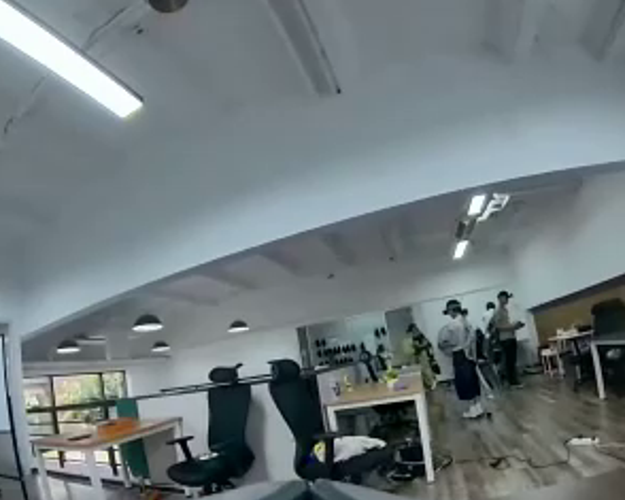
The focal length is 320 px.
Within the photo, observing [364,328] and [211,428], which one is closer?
[211,428]

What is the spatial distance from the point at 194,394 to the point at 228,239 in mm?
1423

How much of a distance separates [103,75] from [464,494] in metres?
3.451

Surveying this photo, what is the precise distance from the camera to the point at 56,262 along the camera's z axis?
387.2 centimetres

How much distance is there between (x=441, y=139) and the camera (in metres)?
2.496

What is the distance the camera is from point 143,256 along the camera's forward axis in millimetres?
3242

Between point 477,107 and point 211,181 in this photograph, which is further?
point 211,181

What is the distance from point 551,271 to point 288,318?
15.006 feet

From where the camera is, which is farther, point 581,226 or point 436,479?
point 581,226

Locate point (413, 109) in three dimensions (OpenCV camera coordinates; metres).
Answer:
(0.828, -1.196, 2.638)

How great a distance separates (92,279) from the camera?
3.487 m

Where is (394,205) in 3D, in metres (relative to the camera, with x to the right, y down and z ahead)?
(0.623, -0.354, 2.477)

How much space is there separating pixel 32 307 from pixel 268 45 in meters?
4.749

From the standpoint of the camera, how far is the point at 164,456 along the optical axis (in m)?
2.467

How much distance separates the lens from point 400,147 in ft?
8.483

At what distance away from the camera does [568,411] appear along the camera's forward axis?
107.10 inches

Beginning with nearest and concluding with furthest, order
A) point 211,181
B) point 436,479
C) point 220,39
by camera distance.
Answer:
point 436,479
point 220,39
point 211,181

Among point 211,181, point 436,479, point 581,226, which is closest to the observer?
point 436,479

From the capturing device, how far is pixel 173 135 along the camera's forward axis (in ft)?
11.037

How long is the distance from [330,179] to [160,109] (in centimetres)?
184.3

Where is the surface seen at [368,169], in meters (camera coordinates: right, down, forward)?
(0.449, -0.660, 2.627)

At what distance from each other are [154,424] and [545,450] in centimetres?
332.0

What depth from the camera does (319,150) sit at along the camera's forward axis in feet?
9.256
